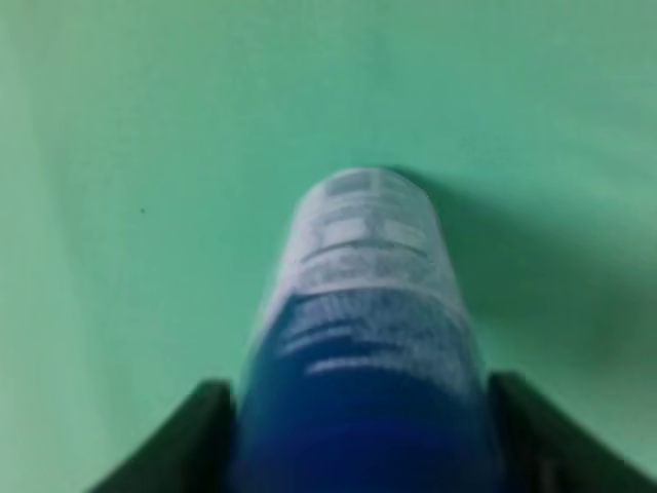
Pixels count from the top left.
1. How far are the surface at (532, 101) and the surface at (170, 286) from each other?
14.6 cm
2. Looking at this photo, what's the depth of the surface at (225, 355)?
24.7 cm
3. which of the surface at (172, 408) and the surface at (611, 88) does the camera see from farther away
the surface at (172, 408)
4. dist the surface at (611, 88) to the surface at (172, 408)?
20.2 cm
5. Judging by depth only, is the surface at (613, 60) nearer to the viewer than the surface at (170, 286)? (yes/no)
yes
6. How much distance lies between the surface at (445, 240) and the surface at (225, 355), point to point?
9.8 cm
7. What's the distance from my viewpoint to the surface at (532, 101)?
20.5 cm
